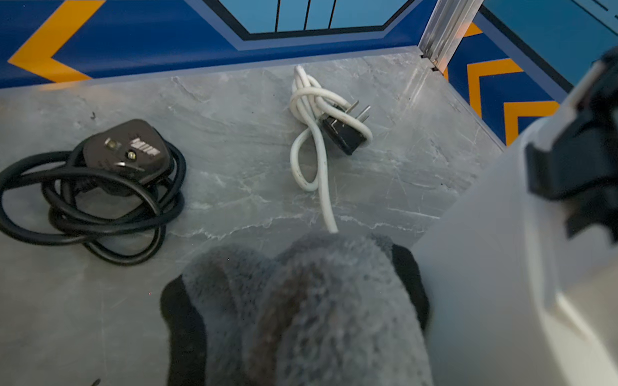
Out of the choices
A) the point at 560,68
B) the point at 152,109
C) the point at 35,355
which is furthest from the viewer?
the point at 560,68

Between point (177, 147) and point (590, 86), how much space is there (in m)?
0.29

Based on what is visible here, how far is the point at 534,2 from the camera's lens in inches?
15.02

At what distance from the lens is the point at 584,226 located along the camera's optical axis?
0.182ft

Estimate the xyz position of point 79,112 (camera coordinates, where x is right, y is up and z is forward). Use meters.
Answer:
(-0.182, 0.062, 0.302)

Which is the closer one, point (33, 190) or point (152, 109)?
point (33, 190)

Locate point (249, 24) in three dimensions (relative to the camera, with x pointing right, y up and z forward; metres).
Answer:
(-0.062, 0.175, 0.377)

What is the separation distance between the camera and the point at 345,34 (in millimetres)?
445

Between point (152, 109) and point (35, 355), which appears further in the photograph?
point (152, 109)

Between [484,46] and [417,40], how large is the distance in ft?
0.34

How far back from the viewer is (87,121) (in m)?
0.30

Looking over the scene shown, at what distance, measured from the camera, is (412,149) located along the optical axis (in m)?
0.36

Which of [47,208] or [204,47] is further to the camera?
[204,47]

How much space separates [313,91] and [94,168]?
0.550 feet

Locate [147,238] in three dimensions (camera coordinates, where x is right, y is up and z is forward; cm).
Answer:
(-10.9, -2.9, 25.4)

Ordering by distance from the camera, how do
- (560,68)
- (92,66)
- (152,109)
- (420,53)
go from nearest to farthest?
(152,109) < (92,66) < (560,68) < (420,53)

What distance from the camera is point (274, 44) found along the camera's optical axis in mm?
408

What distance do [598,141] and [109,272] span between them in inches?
10.28

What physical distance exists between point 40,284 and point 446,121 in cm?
39.6

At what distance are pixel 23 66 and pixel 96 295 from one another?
0.21 m

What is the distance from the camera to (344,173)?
31.9 cm

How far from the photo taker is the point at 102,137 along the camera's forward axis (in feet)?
0.79

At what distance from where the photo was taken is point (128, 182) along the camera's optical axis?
0.774 ft
